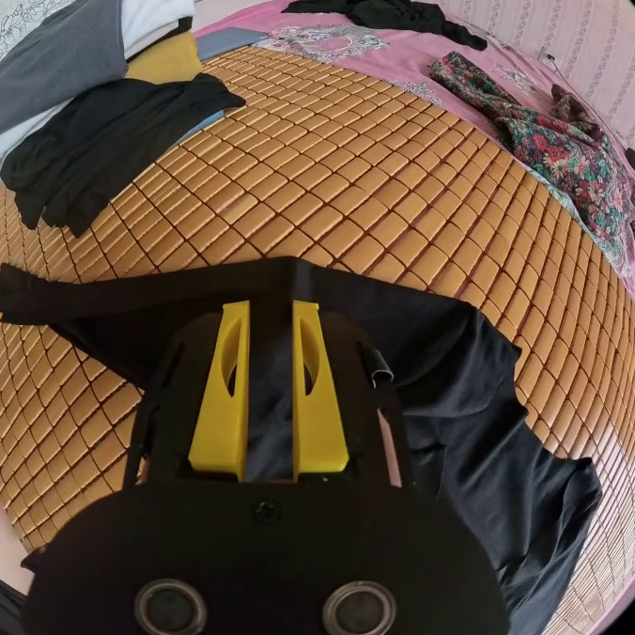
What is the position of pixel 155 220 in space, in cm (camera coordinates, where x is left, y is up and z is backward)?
(16.5, 10.2, -22.9)

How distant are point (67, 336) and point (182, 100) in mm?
293

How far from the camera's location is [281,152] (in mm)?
257

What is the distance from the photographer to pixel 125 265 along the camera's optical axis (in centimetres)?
21.4

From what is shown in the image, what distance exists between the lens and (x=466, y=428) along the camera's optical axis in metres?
0.19

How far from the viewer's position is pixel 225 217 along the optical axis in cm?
23.0

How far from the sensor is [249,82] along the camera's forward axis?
0.31 meters

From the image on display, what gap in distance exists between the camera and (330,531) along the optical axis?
44 mm

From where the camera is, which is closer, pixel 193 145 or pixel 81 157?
pixel 81 157

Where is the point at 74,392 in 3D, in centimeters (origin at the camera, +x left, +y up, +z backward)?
(22.4, -7.6, -17.5)

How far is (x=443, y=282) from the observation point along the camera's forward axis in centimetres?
22.0

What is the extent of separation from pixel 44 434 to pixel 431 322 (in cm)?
38.1

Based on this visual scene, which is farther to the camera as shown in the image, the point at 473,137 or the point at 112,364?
the point at 473,137

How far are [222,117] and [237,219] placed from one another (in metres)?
0.19

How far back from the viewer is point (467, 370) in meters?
0.19

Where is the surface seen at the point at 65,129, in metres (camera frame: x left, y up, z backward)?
(0.255, 0.203, -0.148)

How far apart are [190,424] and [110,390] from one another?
0.19 m

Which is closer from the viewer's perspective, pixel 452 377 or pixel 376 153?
pixel 452 377

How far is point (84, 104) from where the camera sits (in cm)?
14.4

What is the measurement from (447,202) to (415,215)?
0.05m

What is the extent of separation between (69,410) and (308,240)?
0.28 metres
